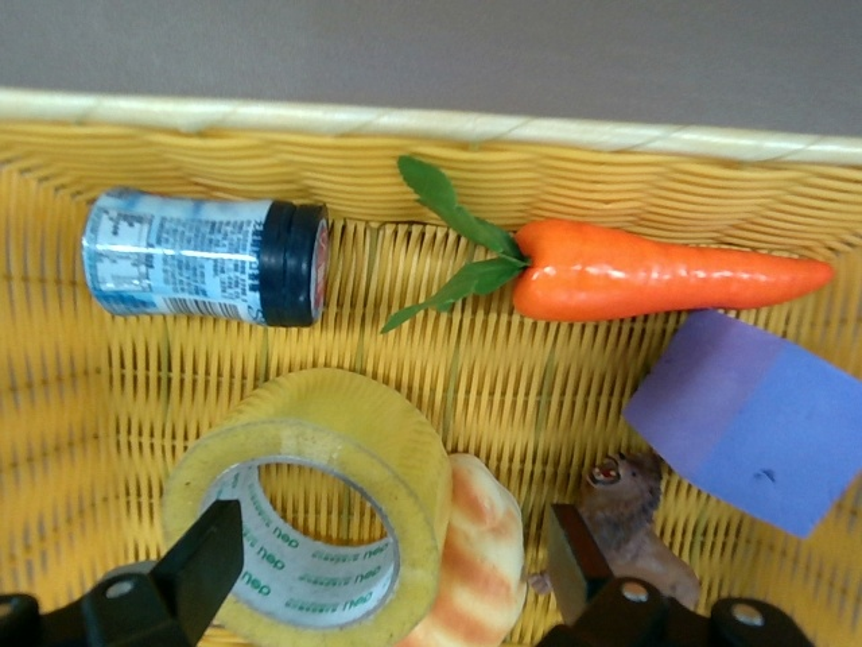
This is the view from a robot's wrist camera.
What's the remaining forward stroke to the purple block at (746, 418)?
0.024 meters.
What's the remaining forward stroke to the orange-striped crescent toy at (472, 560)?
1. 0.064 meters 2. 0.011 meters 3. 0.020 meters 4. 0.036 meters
1. 0.064 meters
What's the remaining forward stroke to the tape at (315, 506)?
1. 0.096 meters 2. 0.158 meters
1. 0.096 meters
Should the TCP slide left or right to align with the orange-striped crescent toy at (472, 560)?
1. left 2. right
2. right
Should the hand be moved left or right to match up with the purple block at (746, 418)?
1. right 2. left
1. right
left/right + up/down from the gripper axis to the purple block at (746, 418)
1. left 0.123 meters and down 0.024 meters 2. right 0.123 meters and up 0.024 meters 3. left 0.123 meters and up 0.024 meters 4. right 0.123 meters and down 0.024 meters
2. right 0.123 meters and up 0.024 meters
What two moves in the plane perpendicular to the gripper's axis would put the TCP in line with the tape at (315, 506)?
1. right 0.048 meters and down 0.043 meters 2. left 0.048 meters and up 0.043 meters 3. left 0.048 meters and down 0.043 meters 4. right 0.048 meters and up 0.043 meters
3. left 0.048 meters and down 0.043 meters
